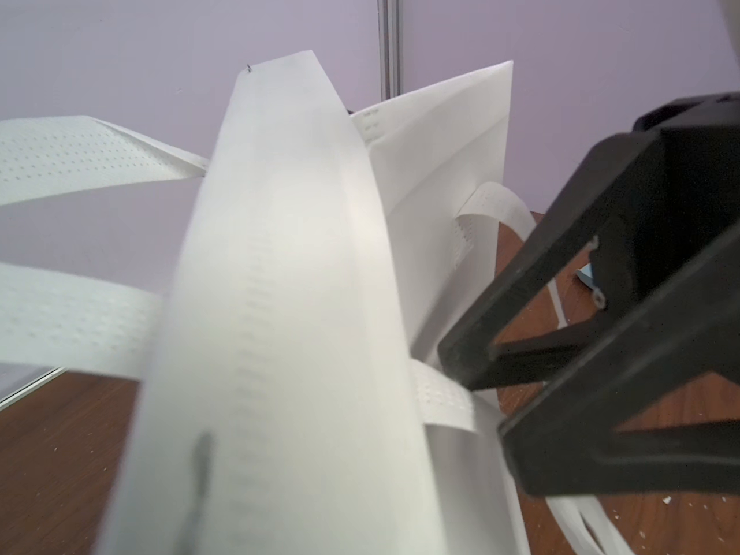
Guess how far the spot at column 301, row 12 is from the lens. Measure in mm. Answer: 577 mm
Which one is more in the foreground, the spot at column 303, row 39 or the spot at column 31, row 457? Answer: the spot at column 31, row 457
distance camera the spot at column 489, row 330
Measure in mm. Answer: 100 mm
Find the distance between the spot at column 340, row 548 and the camera. Measure in mm. Answer: 45 mm
Find the distance between the spot at column 242, row 12 and the camera. Measure in mm. Answer: 514 mm
Say whether the spot at column 576, row 40 is located less than 890 mm from the camera that shot this. (Y/N) Answer: Y
